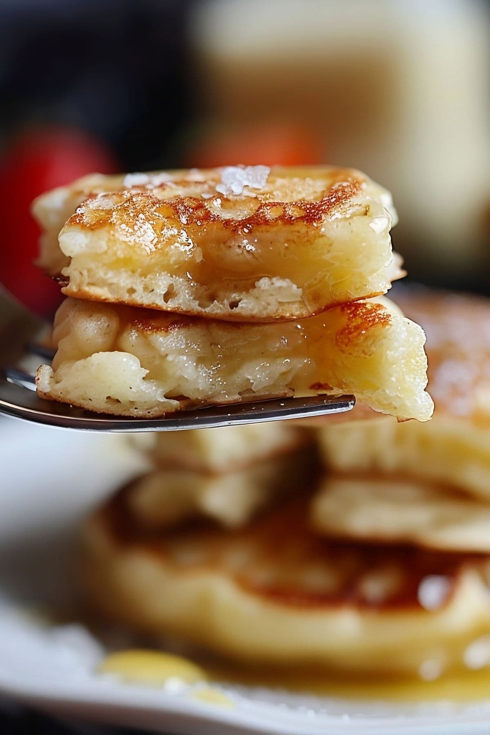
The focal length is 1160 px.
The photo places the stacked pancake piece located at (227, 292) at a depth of 162 millimetres.
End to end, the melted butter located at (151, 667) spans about 19 millimetres.
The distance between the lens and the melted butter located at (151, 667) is 203 millimetres.
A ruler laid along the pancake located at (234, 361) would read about 54 millimetres.
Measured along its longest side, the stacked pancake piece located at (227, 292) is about 54 millimetres.
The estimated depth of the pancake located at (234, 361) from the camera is 165 millimetres.
